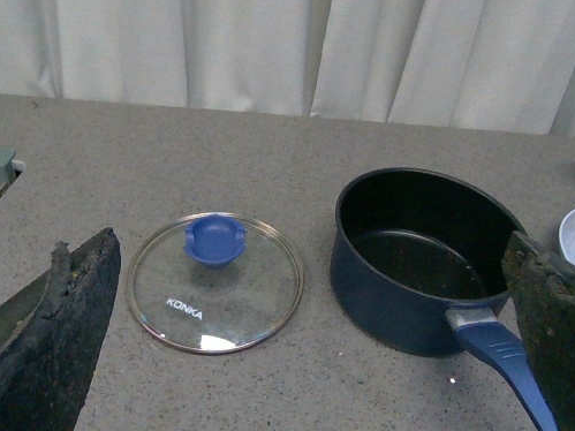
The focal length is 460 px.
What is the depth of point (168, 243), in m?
0.481
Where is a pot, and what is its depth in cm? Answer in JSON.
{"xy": [421, 237], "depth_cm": 50.2}
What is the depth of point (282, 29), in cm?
65.5
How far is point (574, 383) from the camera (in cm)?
7.9
